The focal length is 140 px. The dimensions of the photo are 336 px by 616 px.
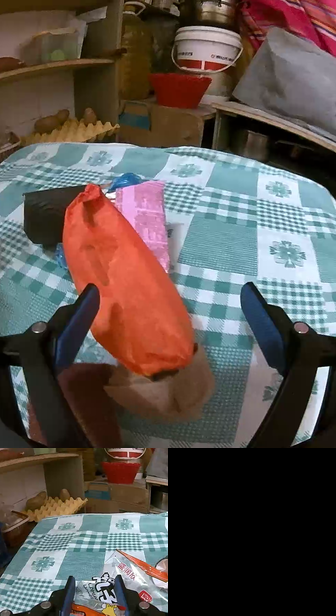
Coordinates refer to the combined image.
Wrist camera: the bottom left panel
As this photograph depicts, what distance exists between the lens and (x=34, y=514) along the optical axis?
0.63 metres

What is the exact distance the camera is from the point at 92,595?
0.348 ft

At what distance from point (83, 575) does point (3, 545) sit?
0.29m

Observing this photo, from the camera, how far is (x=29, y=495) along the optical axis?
0.72 meters

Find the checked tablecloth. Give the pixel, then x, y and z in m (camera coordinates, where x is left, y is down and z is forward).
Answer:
(72,546), at (0.025, 0.032, 0.298)

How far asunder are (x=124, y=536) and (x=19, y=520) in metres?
0.37

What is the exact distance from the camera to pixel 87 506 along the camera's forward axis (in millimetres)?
797

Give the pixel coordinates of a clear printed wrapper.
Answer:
[105,595]

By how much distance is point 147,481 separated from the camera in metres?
0.68

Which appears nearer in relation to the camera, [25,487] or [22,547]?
[22,547]

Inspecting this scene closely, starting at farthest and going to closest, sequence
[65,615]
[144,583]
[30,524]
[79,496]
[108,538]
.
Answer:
[79,496], [30,524], [108,538], [144,583], [65,615]

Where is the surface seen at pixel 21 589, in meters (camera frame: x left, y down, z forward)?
(0.111, 0.096, 0.204)

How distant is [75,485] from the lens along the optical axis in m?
0.74

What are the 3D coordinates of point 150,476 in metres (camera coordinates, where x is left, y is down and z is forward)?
(-0.445, -0.390, 0.801)

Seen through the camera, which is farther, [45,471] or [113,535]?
[45,471]

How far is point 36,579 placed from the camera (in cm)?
22.4

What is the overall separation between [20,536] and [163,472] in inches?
36.54

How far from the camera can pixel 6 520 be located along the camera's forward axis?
0.43 meters

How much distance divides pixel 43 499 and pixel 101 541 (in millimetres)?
533
